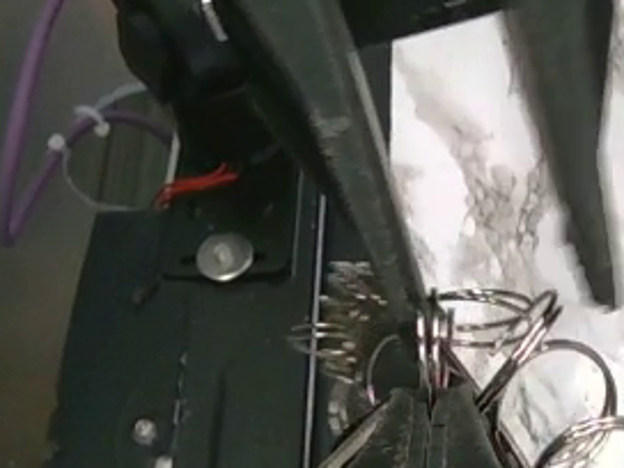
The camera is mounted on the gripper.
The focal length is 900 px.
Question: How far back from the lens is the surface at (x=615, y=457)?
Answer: 39.4cm

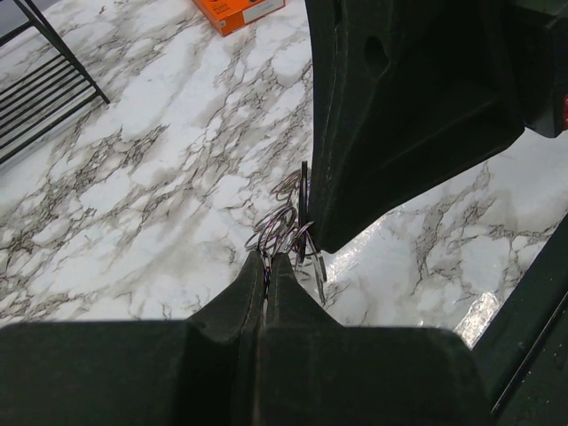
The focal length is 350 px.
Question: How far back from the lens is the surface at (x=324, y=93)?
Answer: 10.9cm

